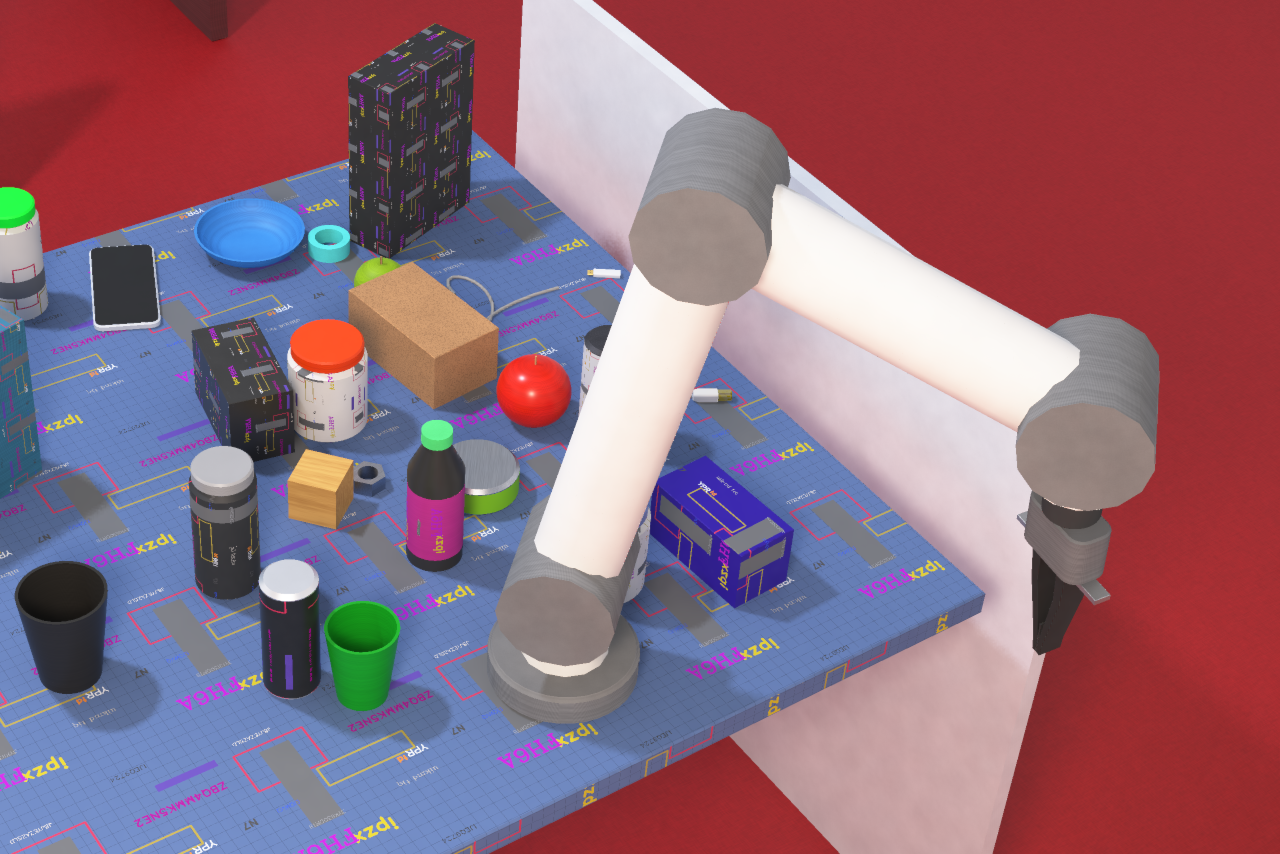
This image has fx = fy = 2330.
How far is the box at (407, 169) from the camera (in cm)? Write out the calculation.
Physical size ≈ 24.0 cm
Endpoints: (405, 246), (412, 37)
Apparent size = √((412 - 405)² + (246 - 37)²) = 209 px
Depth = focal length × physical size / apparent size = 2330 × 24.0 / 209 = 267.6 cm
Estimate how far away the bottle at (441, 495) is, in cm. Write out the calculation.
Physical size ≈ 5.4 cm
Endpoints: (407, 495), (464, 496)
Apparent size = √((464 - 407)² + (496 - 495)²) = 57 px
Depth = focal length × physical size / apparent size = 2330 × 5.4 / 57 = 220.7 cm
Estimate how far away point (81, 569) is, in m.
2.109
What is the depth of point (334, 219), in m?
2.718
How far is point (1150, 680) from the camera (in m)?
3.176
